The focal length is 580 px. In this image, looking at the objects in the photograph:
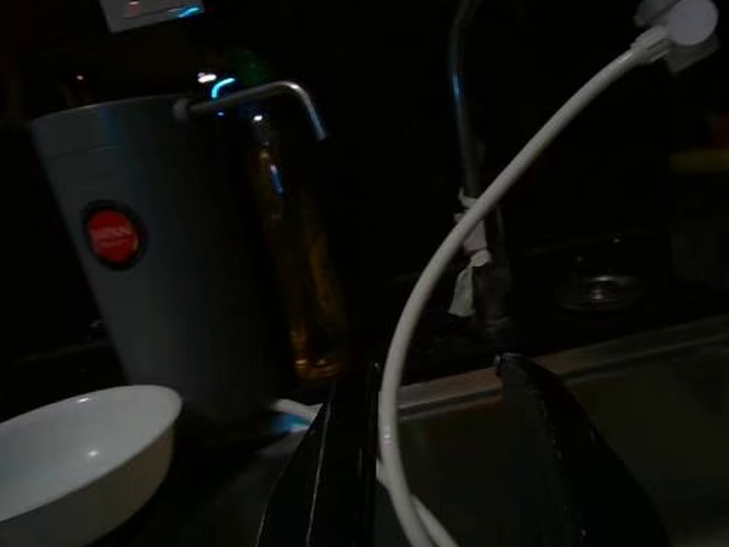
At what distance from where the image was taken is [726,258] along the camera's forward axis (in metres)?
0.502

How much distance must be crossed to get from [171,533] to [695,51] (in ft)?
1.522

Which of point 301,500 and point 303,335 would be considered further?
point 303,335

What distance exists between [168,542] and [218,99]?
290 millimetres

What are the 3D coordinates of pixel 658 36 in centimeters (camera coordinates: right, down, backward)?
(19.1, -15.4, -36.7)

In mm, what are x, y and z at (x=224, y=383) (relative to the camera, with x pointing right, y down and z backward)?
(-109, 86, -453)

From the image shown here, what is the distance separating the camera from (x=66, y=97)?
1.632 feet

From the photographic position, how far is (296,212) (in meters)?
0.481

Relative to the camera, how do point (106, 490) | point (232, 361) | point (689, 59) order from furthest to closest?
point (232, 361) > point (689, 59) > point (106, 490)

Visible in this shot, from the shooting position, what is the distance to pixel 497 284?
0.485 metres

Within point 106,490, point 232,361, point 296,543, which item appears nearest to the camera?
point 296,543

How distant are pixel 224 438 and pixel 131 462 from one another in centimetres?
15.0

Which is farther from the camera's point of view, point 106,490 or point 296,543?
point 106,490

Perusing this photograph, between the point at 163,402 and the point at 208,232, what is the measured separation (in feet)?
0.406

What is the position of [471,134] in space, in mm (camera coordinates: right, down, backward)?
(92, -117, -487)

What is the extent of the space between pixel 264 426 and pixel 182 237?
0.562 feet

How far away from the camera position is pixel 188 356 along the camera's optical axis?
1.436ft

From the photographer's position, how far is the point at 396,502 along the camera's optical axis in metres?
0.321

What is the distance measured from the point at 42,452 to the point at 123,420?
0.187 ft

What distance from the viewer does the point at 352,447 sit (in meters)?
0.077

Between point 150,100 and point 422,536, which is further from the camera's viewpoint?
point 150,100

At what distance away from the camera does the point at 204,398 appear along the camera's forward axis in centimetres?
44.8

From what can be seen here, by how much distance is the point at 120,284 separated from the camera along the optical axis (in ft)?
1.384
